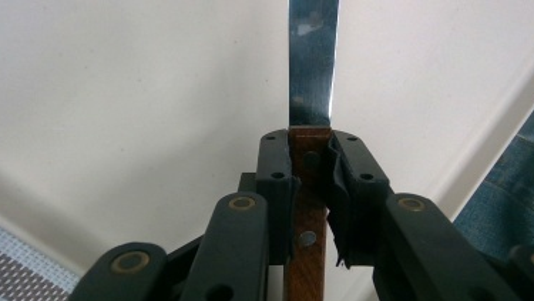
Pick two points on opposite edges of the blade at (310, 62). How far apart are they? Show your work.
Real size ≈ 1.4 cm
Edges: (289, 62), (333, 62)
Size in pixels = 333 - 289 = 44 px
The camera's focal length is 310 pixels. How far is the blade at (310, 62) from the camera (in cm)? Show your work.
Distance from the camera = focal length × real size / size in pixels = 310 × 1.4 / 44 = 9.9 cm
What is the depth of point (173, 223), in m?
0.12
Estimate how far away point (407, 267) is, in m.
0.06
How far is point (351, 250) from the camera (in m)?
0.08
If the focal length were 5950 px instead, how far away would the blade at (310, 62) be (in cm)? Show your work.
Distance from the camera = focal length × real size / size in pixels = 5950 × 1.4 / 44 = 189.3 cm
